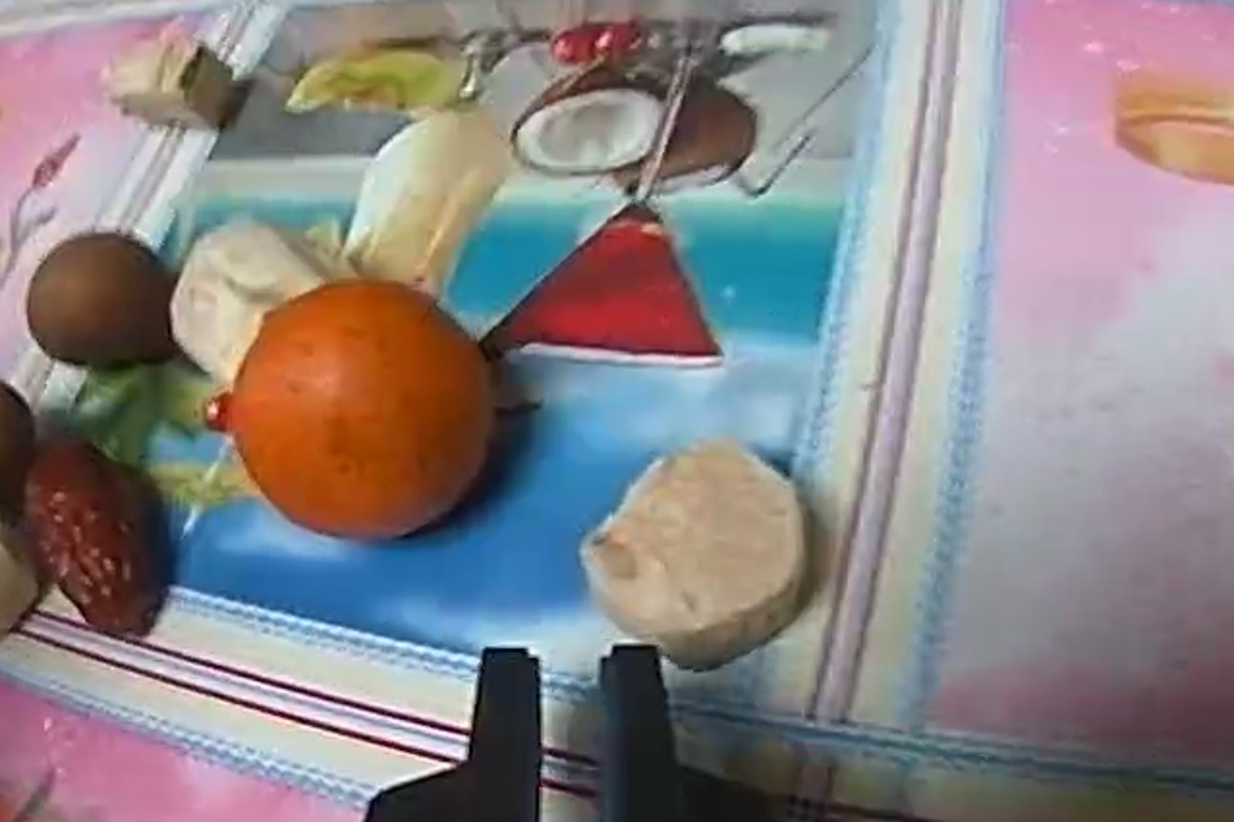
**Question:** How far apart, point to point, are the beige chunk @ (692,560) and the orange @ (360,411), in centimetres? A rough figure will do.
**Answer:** Roughly 4 centimetres in a straight line.

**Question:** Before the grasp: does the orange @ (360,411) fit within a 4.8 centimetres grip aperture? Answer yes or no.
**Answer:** yes

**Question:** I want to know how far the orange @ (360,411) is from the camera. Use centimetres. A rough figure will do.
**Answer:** The camera is 14 centimetres from the orange @ (360,411).

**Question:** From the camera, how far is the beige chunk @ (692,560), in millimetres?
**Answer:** It's about 131 millimetres away.

